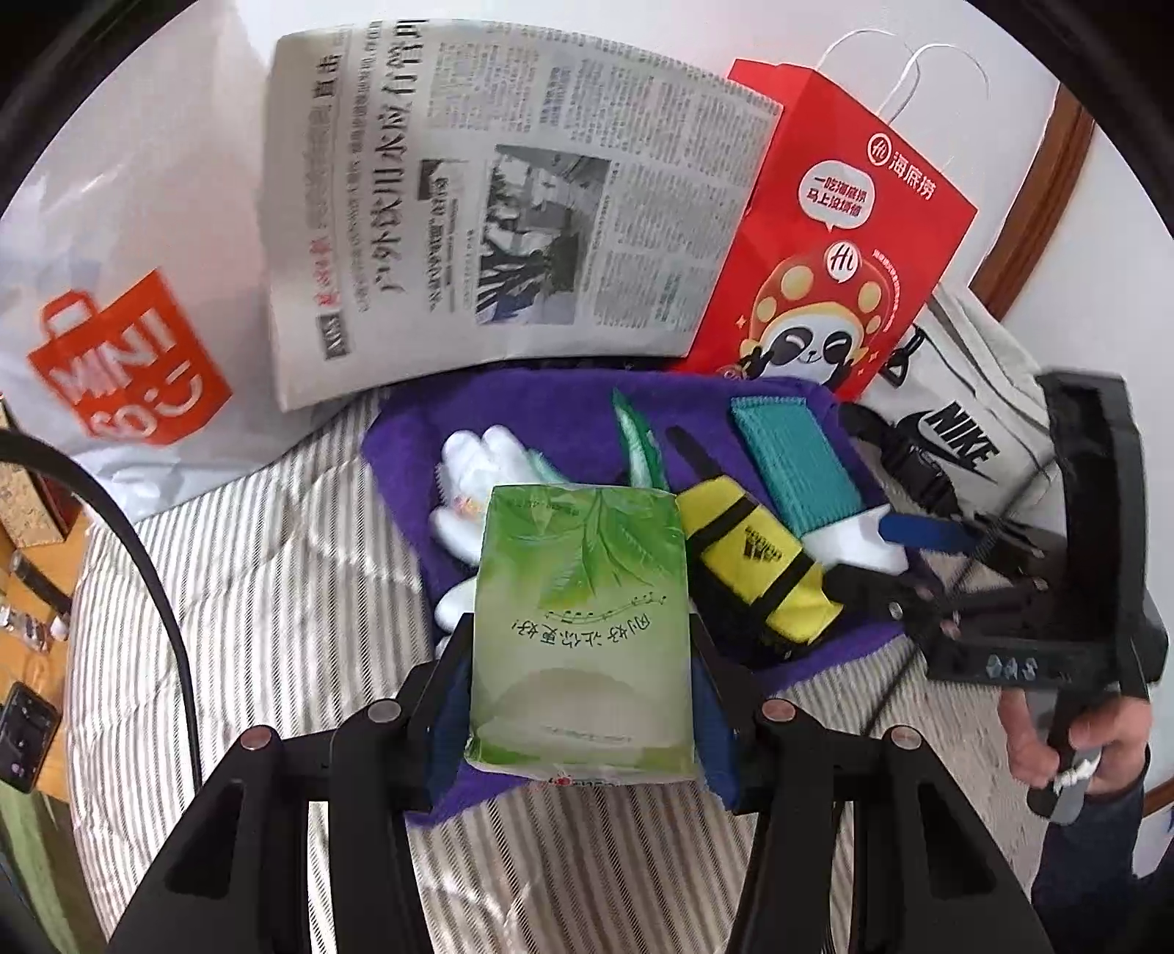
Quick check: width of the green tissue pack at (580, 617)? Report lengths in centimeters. 4.9 centimeters
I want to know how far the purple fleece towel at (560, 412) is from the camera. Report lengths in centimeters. The purple fleece towel at (560, 412) sits about 27.9 centimeters away.
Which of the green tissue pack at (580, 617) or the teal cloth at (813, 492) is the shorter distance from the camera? That would be the green tissue pack.
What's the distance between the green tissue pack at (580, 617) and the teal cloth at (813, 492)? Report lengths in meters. ~0.253 meters
